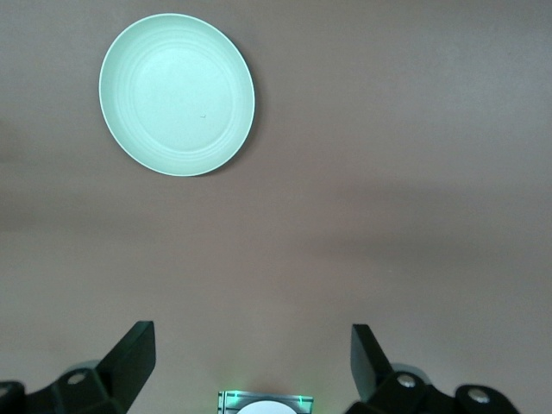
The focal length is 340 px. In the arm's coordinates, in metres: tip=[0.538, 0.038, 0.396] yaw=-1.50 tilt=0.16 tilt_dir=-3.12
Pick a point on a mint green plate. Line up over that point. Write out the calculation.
Mint green plate: pixel (177, 94)
Going straight down, the gripper lands at: (270, 178)
Error right in the image ≈ -0.138 m
Error up in the image ≈ 0.132 m
Image right, in the arm's axes = (cos(yaw), sin(yaw)) = (cos(-1.50), sin(-1.50)) = (0.071, -0.997)
Image up, in the arm's axes = (-sin(yaw), cos(yaw)) = (0.997, 0.071)
Move = error right × image right + error up × image up = -0.138 × (0.071, -0.997) + 0.132 × (0.997, 0.071) = (0.122, 0.147) m
New position = tip + move = (0.538, 0.038) + (0.122, 0.147) = (0.660, 0.185) m
Length of the move = √(0.122² + 0.147²) = 0.191 m
Lined up before moving (within 0.02 m)? 0.191 ≥ 0.02, so no
